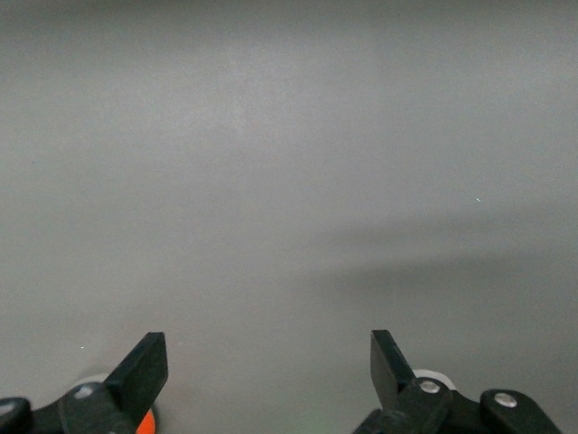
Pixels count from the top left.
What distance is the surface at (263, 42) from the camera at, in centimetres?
Estimated at 51.2cm.
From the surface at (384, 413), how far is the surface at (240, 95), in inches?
Approximately 20.1in.
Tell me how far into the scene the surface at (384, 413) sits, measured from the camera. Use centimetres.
It's roughly 8.8cm from the lens.
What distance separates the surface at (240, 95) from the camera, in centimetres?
It's about 52.9cm away.
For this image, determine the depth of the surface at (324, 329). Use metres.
About 0.593m.
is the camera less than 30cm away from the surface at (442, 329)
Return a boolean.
False
